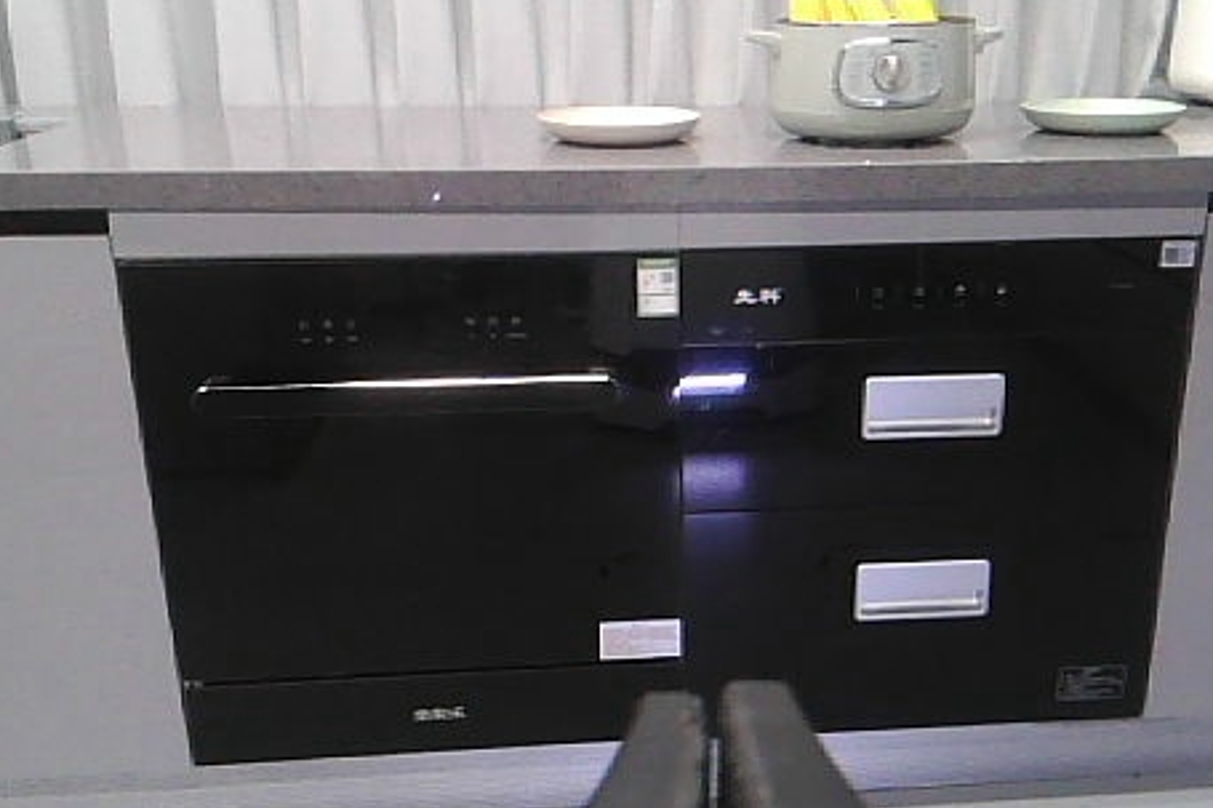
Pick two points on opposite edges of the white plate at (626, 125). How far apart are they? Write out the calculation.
True span ≈ 17.3 cm
Edge pixels: (545, 125), (694, 125)
Span in pixels = 694 - 545 = 149 px
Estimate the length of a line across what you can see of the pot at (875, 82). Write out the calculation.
True span ≈ 12.3 cm
Edge pixels: (874, 24), (877, 139)
Span in pixels = √((877 - 874)² + (139 - 24)²) = 115 px
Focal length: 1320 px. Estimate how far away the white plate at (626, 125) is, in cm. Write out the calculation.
Distance = focal length · true span / span in pixels = 1320 · 17.3 / 149 = 153.3 cm
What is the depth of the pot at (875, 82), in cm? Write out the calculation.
Distance = focal length · true span / span in pixels = 1320 · 12.3 / 115 = 141.2 cm
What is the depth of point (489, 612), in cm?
155.3
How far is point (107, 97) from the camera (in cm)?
194.4
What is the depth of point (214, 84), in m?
1.945
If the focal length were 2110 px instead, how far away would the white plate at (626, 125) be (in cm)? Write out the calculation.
Distance = focal length · true span / span in pixels = 2110 · 17.3 / 149 = 245.0 cm
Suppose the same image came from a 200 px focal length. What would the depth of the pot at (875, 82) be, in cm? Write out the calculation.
Distance = focal length · true span / span in pixels = 200 · 12.3 / 115 = 21.4 cm
